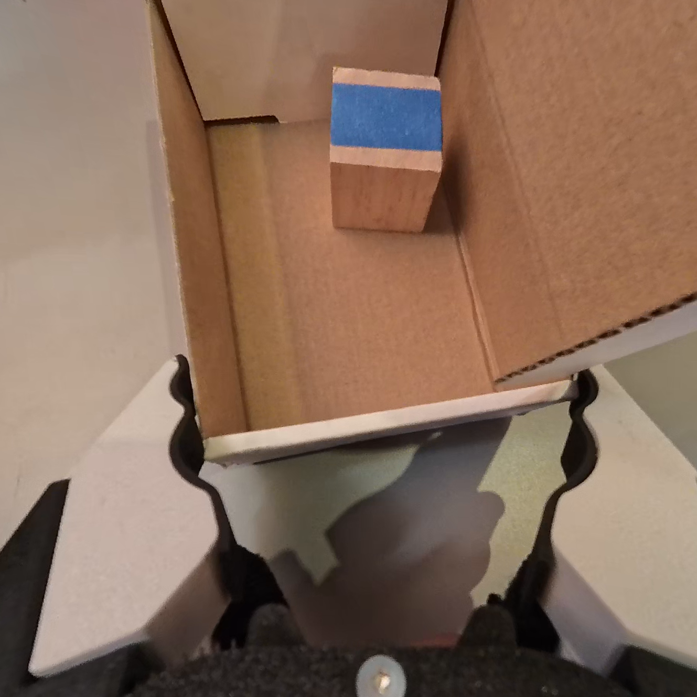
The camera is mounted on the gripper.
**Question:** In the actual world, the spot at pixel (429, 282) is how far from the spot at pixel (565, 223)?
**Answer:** 68mm

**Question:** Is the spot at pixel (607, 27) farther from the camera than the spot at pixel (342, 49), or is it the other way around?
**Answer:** the spot at pixel (342, 49)

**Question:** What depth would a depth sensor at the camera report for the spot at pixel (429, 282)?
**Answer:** 180mm

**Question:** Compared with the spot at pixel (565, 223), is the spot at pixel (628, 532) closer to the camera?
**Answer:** yes

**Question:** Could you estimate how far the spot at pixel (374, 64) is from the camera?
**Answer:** 183mm

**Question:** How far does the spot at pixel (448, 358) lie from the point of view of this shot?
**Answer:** 169mm

